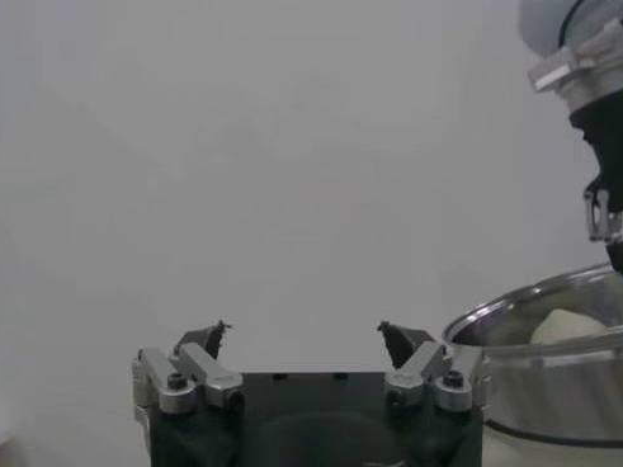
Give the 3D distance separating the surface at column 349, row 51 and the surface at column 142, row 270. (Unit: metres)
=> 0.500 m
I want to know how far the surface at column 349, row 51 is from the camera. (Unit: metres)
=> 0.703 m
If you measured straight from the surface at column 136, row 183 to the surface at column 22, row 293 with a ruler, what would you get in metres?
=> 0.262 m
